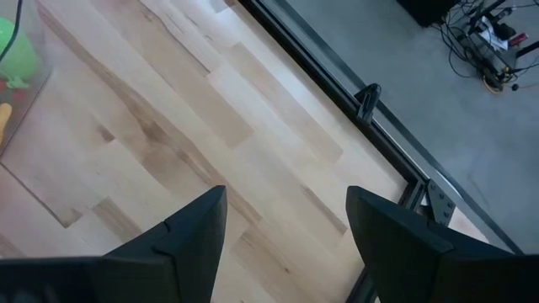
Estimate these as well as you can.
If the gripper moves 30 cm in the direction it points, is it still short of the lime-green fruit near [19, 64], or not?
Nope

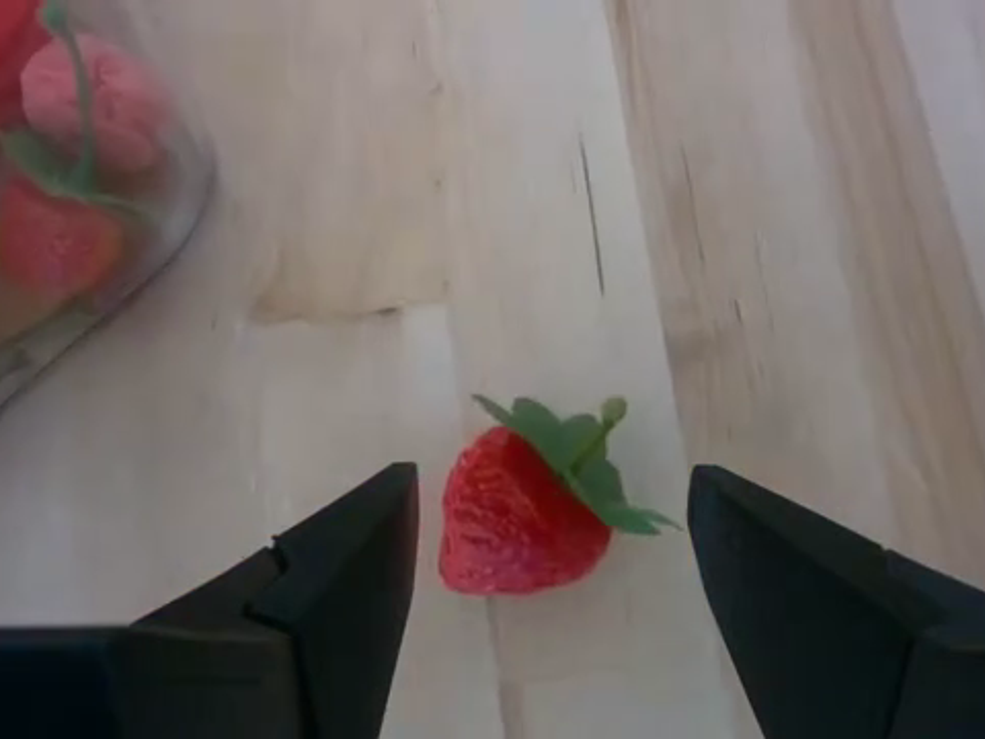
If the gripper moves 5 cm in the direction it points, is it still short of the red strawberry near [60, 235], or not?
Nope

